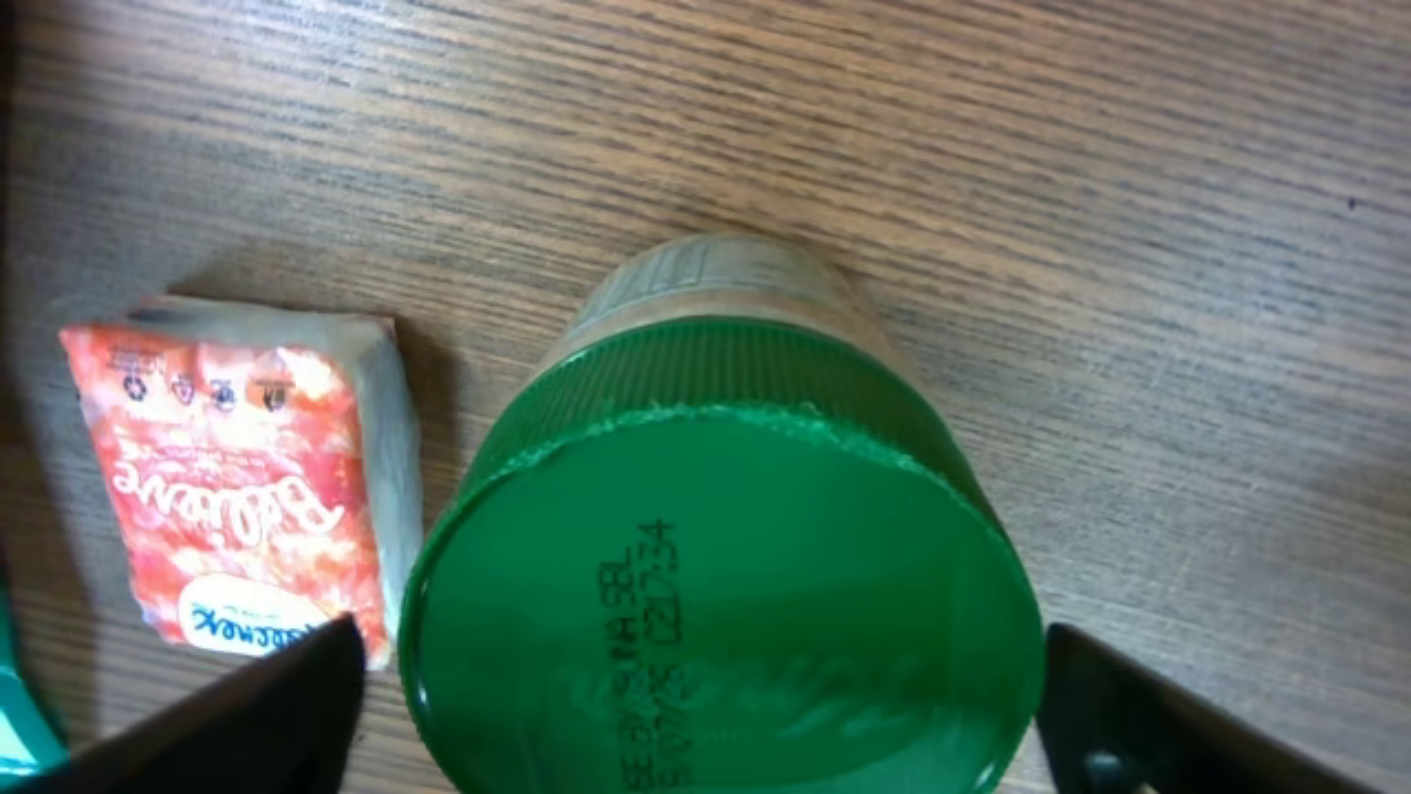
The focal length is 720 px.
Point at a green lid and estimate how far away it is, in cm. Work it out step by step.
Location: (722, 614)
Edge pixels: (422, 555), (1015, 555)
Size in the image = 1015 − 422 = 593 px
Real size ≈ 5.6 cm
Distance = focal length × real size / size in the image = 720 × 5.6 / 593 = 6.8 cm
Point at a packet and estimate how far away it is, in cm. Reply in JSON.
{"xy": [248, 400], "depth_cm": 12.5}
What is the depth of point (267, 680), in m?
0.074
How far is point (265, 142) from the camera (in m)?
0.136
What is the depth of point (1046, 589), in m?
0.166
